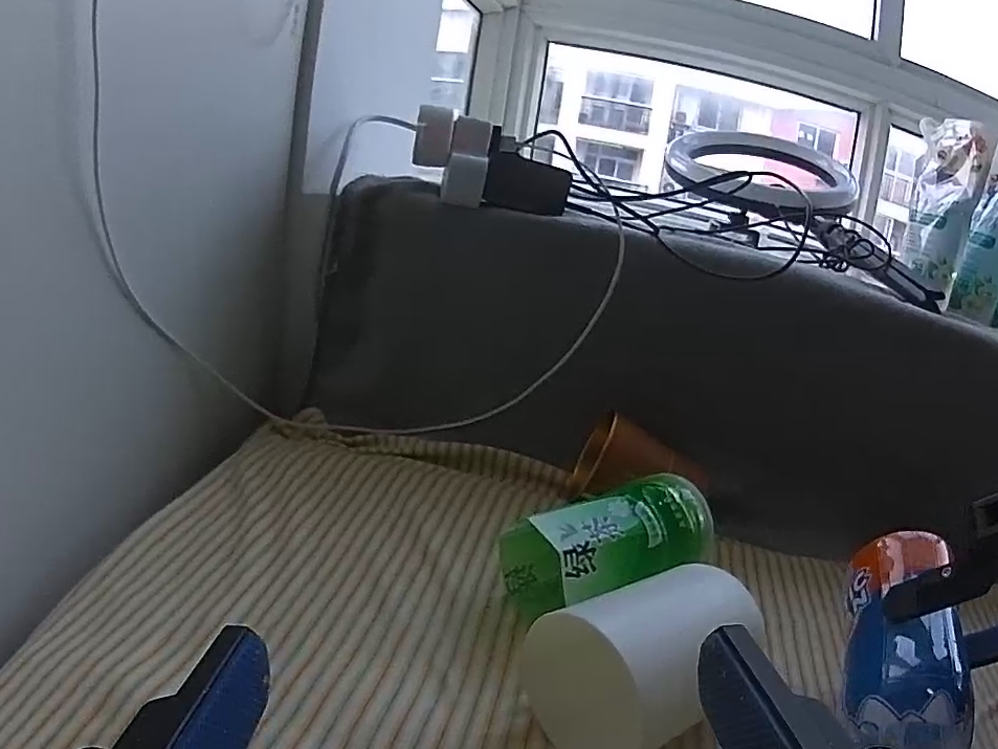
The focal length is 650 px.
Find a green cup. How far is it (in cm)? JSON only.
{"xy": [601, 538], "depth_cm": 32.2}
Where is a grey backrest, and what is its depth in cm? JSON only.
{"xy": [756, 358], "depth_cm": 44.4}
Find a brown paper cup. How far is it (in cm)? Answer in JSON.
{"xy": [618, 450], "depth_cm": 42.0}
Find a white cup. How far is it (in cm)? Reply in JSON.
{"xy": [639, 674], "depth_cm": 22.4}
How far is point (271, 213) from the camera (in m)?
0.486
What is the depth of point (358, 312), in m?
0.510
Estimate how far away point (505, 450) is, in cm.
50.9
